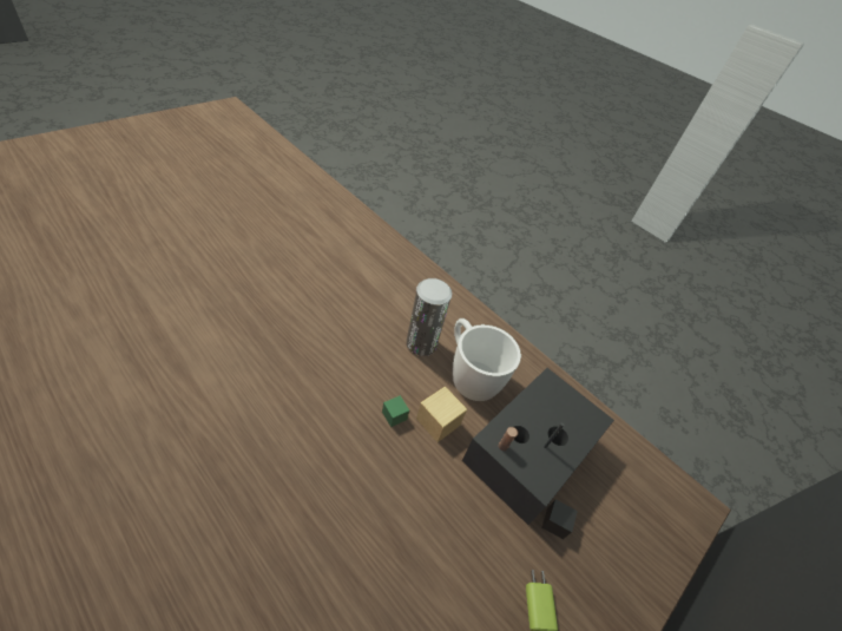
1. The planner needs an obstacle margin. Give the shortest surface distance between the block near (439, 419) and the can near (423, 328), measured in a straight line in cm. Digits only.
8.7
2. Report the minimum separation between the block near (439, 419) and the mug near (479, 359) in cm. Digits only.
3.2
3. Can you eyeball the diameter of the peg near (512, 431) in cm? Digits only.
1.3
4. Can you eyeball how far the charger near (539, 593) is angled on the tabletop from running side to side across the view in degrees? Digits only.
88
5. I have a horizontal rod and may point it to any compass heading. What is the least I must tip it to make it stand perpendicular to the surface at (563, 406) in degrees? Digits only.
90
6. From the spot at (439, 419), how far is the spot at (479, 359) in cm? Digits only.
16.3
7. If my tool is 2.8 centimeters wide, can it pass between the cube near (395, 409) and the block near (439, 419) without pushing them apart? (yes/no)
no
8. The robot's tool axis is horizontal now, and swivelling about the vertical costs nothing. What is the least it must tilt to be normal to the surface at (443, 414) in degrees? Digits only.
89
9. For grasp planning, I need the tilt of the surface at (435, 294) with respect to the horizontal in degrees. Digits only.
1
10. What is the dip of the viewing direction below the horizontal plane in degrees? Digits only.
47
